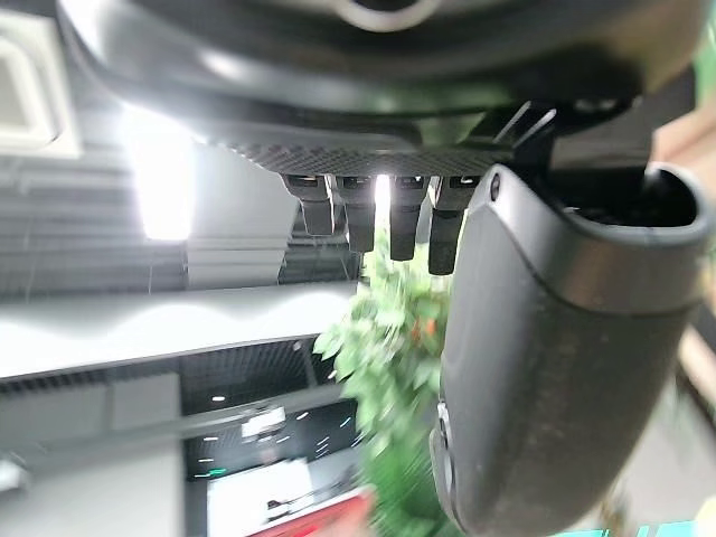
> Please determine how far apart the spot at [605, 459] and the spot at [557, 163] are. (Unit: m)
0.060m
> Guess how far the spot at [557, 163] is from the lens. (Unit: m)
0.054m
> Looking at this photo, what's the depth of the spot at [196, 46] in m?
0.045m
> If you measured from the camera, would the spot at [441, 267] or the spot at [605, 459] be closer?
the spot at [605, 459]
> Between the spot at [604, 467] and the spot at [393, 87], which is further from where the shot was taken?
the spot at [604, 467]
